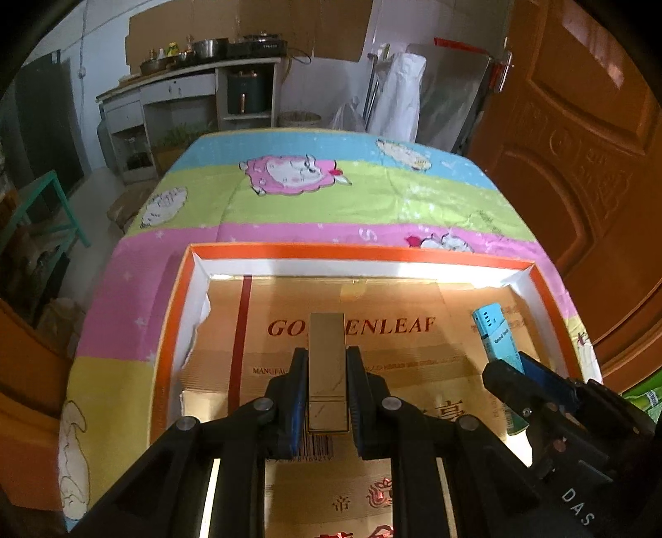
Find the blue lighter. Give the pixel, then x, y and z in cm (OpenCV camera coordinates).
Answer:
[495, 335], at (9.6, 2.7, 12.2)

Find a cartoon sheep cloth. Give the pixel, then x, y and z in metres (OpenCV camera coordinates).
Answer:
[315, 199], at (-0.013, -0.091, 0.246)

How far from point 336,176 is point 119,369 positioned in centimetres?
28.6

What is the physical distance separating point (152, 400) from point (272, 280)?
0.372 ft

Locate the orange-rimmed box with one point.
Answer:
(356, 251)

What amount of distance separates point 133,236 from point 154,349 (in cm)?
13.0

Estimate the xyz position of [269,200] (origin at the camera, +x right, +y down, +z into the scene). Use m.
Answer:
(-0.059, -0.089, 0.238)

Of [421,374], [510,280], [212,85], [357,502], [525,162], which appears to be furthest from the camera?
[212,85]

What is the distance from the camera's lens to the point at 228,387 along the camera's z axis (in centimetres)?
12.8

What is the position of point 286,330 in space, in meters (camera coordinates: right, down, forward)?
(-0.026, 0.026, 0.155)

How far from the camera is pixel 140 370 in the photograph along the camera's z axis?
12.4cm

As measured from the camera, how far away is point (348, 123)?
0.970 meters

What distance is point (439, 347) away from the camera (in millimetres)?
159

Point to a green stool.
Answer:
(63,200)

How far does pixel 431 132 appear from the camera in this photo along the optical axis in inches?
45.26

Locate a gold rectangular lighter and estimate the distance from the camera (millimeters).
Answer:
(327, 364), 110 millimeters

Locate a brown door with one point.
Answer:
(579, 145)

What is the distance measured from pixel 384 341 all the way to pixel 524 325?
0.463 feet

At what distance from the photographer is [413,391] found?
13.8cm

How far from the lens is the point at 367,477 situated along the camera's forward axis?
0.107 metres

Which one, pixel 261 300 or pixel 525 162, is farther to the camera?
pixel 525 162

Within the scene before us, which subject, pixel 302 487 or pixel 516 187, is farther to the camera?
pixel 516 187

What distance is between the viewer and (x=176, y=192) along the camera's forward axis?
23.8cm
